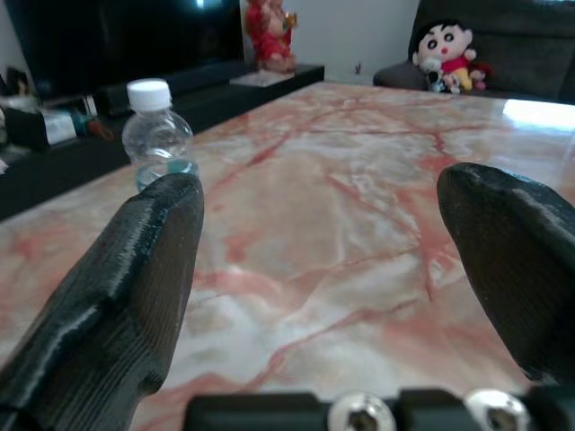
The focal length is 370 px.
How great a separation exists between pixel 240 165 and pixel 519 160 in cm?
35.1

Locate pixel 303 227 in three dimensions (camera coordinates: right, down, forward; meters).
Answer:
(0.016, 0.014, 0.336)

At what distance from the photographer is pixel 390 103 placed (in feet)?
2.317

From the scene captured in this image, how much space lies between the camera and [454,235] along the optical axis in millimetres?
94

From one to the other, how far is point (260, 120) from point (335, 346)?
473mm

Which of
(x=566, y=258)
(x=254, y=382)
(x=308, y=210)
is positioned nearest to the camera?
(x=566, y=258)

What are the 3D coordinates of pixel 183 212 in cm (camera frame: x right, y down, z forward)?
(-2.2, 0.0, 8.1)

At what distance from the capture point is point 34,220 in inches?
14.38

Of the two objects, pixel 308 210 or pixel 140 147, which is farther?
pixel 308 210

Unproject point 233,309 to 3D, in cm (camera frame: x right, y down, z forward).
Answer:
(-3.6, 6.7, 25.2)

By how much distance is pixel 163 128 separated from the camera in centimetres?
27.1

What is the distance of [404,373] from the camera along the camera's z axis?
0.207 meters

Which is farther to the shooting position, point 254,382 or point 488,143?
point 488,143

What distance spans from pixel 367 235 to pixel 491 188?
249mm

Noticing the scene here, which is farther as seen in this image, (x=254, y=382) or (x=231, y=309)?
(x=231, y=309)

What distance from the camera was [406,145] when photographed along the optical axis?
0.506 m

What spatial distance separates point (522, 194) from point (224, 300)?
21.9 cm

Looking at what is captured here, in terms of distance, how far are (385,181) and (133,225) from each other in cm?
37.5

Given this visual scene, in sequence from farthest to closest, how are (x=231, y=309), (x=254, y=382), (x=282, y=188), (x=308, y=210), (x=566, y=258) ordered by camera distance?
(x=282, y=188), (x=308, y=210), (x=231, y=309), (x=254, y=382), (x=566, y=258)

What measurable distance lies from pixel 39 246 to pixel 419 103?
0.651m

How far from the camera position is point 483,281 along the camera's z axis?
0.081 m

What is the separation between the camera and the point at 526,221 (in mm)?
66

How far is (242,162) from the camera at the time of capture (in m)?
0.472
